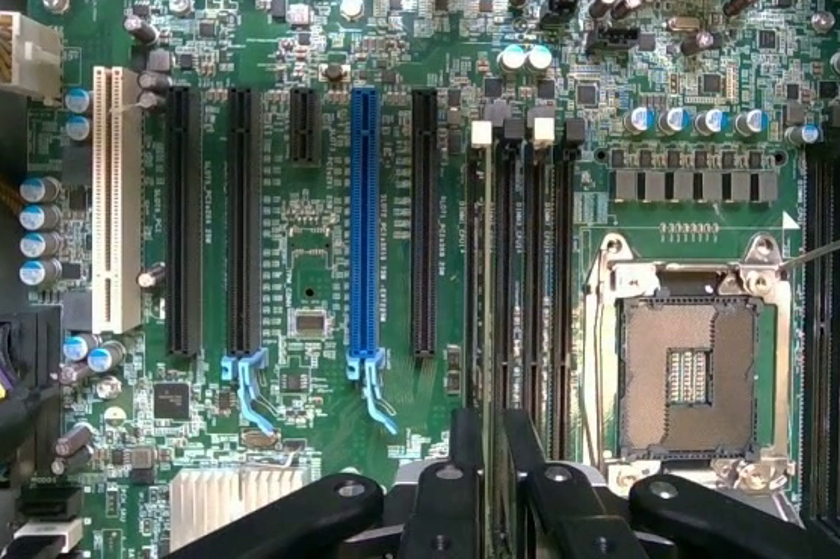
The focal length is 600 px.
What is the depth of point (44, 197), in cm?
19.6
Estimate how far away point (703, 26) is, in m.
0.22
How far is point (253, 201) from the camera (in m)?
0.20
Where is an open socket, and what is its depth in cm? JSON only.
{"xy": [686, 370], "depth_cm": 21.5}
